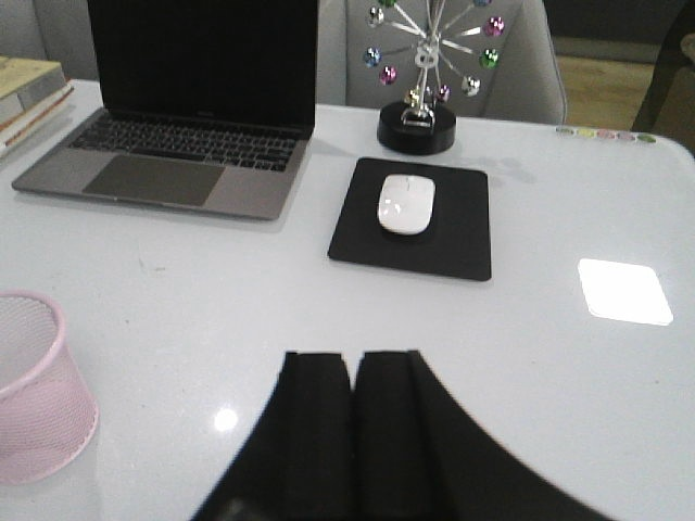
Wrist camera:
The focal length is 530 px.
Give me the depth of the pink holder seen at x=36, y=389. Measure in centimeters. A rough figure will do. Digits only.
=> 27
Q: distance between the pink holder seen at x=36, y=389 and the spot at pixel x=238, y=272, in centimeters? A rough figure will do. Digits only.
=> 19
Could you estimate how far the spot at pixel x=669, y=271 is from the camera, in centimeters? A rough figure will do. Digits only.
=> 44
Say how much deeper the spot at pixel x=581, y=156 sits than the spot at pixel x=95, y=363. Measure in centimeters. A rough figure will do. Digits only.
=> 25
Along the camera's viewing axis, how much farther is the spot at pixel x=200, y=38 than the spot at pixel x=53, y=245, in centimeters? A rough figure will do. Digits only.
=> 15
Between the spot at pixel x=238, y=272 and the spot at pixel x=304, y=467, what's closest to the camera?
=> spot at pixel x=304, y=467
